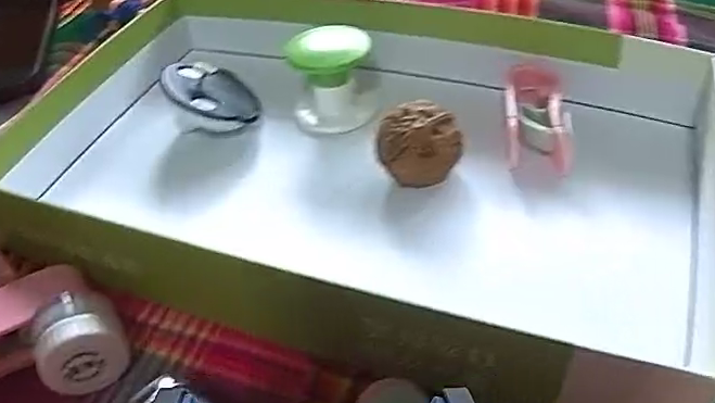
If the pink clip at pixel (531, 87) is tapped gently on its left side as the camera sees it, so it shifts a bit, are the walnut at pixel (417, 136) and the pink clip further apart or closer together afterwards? Further apart.
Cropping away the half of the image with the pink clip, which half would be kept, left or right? Left.
